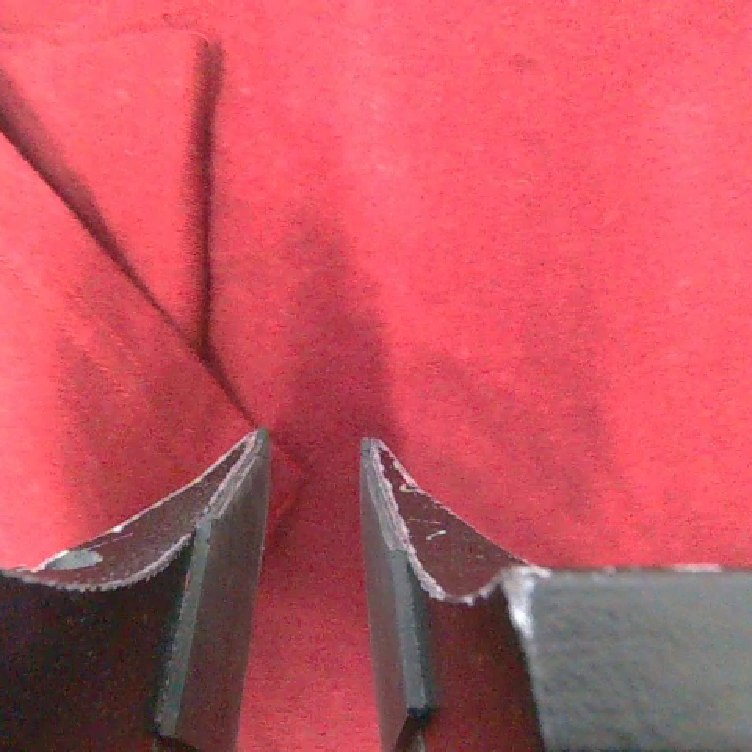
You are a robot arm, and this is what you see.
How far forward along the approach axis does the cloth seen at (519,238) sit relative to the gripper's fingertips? around 0.045 meters
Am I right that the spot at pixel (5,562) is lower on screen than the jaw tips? yes
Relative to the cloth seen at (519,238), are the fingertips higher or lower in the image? lower
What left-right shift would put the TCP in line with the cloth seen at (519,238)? 0.051 meters to the right
